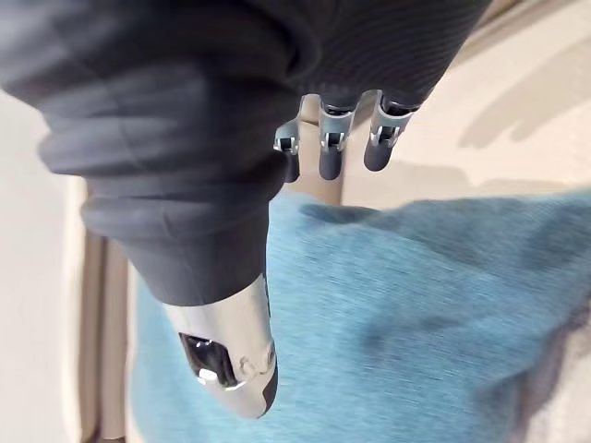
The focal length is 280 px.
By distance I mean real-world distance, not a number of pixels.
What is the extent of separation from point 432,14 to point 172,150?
2.37 inches

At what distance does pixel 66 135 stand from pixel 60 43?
0.017m

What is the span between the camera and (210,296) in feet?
0.227

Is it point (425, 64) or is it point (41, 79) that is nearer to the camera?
point (41, 79)

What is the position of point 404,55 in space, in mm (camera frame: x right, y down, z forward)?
(27, -42, 66)

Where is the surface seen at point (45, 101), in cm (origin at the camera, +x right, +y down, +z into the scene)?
(-4.0, -2.1, 4.5)

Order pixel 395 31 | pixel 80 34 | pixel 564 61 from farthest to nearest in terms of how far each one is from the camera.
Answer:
pixel 564 61 > pixel 395 31 > pixel 80 34

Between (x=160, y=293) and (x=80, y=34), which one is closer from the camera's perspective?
(x=80, y=34)

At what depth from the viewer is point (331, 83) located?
0.071 m

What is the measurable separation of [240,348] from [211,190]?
48 mm

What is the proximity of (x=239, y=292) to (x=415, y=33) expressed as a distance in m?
0.072

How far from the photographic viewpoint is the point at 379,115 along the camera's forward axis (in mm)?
140

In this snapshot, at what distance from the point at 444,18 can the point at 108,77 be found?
6.6cm

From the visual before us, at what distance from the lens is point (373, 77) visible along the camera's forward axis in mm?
72

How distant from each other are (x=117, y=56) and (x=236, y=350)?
7.1 cm

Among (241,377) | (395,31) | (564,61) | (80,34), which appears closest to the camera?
(80,34)

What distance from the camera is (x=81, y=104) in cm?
4.4

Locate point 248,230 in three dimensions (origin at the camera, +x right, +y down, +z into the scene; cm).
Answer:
(-0.9, 0.0, 6.4)

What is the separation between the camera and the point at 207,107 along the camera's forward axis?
0.144 feet

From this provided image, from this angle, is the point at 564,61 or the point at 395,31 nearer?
the point at 395,31

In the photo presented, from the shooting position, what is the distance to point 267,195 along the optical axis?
6.1 cm

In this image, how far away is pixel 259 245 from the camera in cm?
7.0

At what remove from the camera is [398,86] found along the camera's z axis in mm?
77
